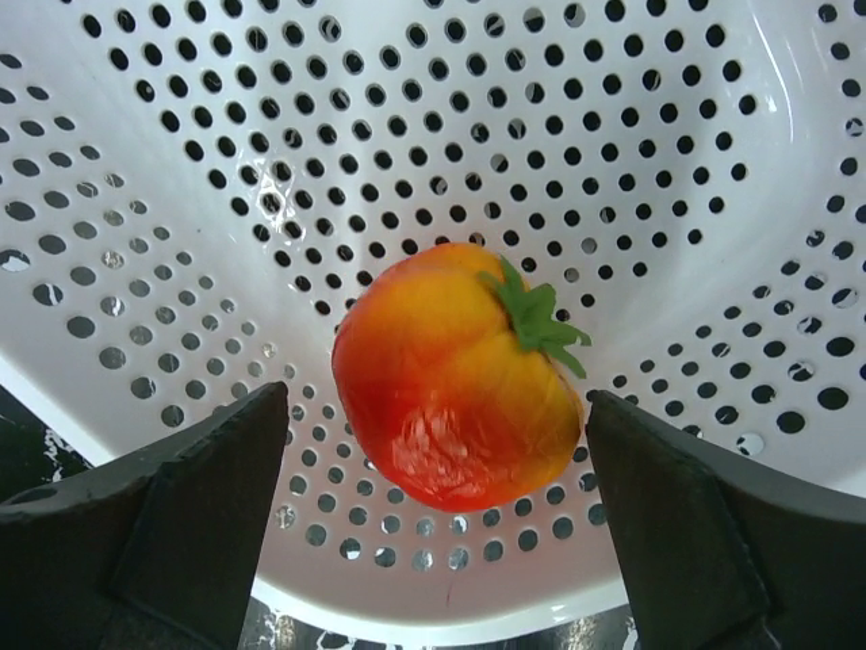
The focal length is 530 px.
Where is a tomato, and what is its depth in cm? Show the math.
Pixel: (464, 412)
Edges: (386, 270), (541, 486)
Size in the image = √((541 − 386)² + (486 − 270)²) = 266 px
Physical size ≈ 7.3 cm
Distance from the camera = focal length × physical size / size in the image = 530 × 7.3 / 266 = 14.5 cm
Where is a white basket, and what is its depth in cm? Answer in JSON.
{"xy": [176, 278], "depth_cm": 17.6}
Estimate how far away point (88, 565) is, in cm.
6.6
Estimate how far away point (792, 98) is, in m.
0.163
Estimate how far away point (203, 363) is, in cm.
16.9
